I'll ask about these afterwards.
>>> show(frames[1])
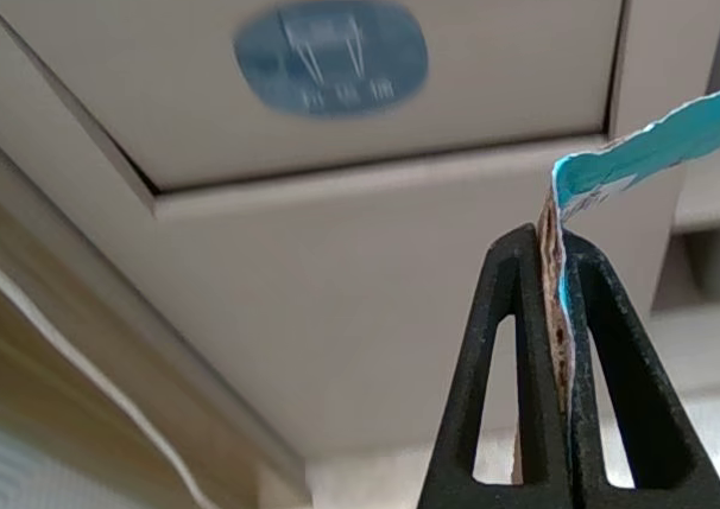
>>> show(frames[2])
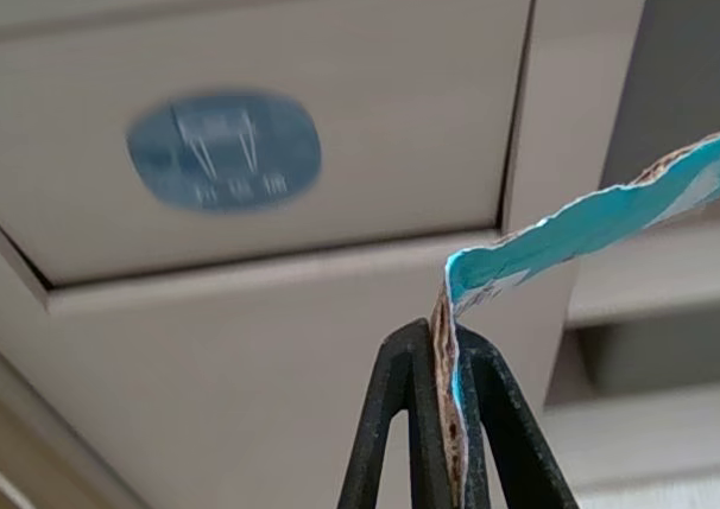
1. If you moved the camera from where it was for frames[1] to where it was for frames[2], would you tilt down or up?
up
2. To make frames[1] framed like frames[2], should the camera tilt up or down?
up
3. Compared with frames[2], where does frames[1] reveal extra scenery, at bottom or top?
bottom
